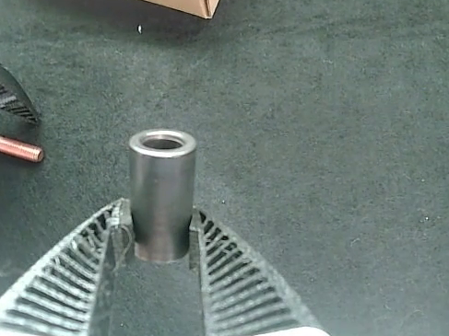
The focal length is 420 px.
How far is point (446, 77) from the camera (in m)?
0.231
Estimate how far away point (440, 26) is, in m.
0.237
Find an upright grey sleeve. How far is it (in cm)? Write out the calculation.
Pixel: (161, 191)
Endpoints: (162, 130), (162, 261)
Size in the image = 261 - 130 = 131 px
True size: about 4.0 cm
Distance = focal length * true size / size in the image = 420 * 4.0 / 131 = 12.8 cm
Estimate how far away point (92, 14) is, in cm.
28.9
